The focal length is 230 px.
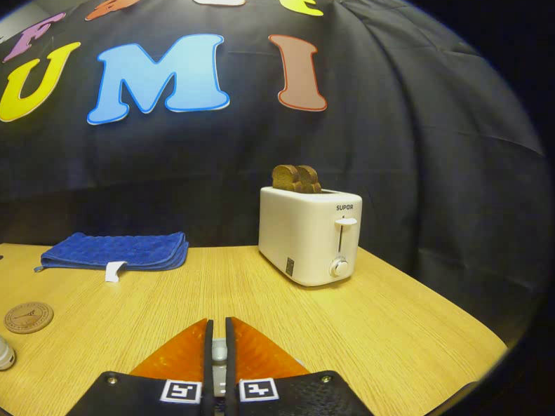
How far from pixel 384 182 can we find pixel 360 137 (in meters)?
0.161

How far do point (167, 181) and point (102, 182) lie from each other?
0.667ft

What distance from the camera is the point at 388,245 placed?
2.100ft

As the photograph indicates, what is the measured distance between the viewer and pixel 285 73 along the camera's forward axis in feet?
1.862

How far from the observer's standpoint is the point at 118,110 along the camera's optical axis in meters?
0.466

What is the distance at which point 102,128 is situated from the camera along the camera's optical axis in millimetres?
462

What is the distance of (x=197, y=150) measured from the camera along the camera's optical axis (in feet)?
1.788

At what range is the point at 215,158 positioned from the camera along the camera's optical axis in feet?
1.835

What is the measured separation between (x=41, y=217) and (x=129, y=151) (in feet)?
1.366

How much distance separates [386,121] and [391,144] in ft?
0.258

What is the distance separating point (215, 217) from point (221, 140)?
23.7 centimetres

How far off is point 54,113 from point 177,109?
455mm

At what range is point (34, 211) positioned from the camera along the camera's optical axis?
1.334ft

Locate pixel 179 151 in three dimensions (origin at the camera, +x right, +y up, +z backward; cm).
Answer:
(-24.7, 17.6, -53.5)

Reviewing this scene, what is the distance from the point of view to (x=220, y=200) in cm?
58.2

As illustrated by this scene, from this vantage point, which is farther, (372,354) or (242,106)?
(242,106)

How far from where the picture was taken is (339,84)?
60.2 cm

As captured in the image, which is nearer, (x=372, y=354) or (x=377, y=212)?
(x=372, y=354)

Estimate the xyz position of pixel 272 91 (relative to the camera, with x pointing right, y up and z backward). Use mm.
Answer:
(11, 375, -567)

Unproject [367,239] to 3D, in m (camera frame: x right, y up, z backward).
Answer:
(0.276, -0.098, -0.636)
